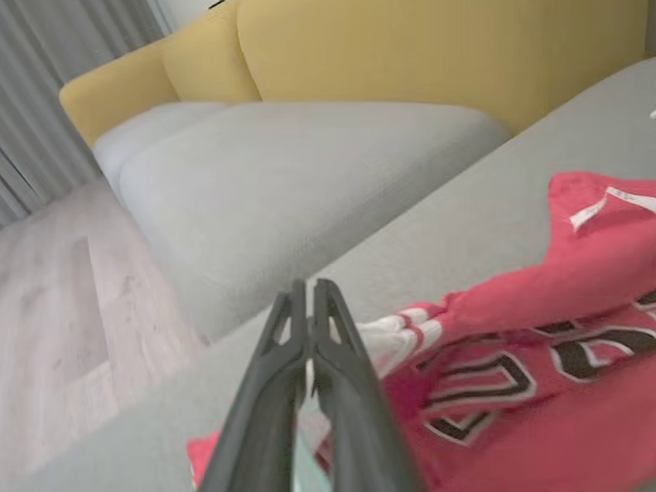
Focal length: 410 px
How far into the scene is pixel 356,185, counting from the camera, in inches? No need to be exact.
23 in
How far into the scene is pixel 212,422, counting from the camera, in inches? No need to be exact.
11 in
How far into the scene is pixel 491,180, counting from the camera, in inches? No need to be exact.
17 in
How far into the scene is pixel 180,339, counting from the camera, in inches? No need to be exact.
40 in
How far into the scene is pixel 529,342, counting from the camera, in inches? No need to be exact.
9 in
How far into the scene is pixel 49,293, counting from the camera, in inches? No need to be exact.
61 in
